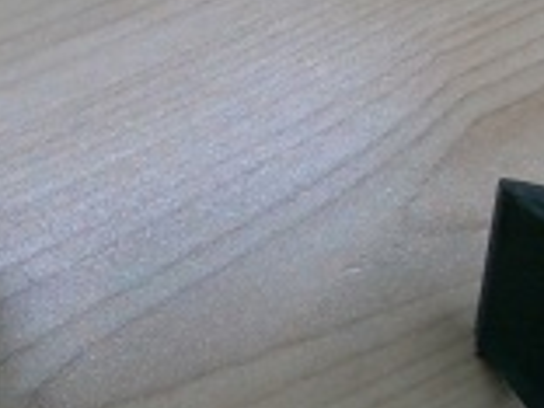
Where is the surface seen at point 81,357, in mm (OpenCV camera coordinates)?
(-26, 21, 100)

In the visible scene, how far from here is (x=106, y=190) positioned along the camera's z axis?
0.112 m

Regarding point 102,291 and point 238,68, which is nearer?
point 102,291

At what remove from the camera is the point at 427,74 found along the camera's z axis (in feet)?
0.428

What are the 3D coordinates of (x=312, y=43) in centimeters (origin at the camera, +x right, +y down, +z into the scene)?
(0.6, -2.7, 13.0)

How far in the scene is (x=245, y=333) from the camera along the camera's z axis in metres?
0.106

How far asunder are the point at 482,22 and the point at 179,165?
6.0 cm

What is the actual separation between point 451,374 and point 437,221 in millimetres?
23

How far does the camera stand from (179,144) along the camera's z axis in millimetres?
118

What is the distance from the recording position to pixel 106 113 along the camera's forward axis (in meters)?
0.118

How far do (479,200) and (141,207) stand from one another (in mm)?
51

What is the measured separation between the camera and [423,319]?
11.1 centimetres

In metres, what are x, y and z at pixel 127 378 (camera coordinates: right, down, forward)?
(-0.020, 0.023, 0.100)

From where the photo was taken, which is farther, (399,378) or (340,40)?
(340,40)

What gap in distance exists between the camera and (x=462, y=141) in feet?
0.411

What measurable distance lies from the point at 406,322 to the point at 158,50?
2.29 inches

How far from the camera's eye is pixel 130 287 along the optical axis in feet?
0.347

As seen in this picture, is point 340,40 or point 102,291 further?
point 340,40

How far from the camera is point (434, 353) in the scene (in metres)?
0.109
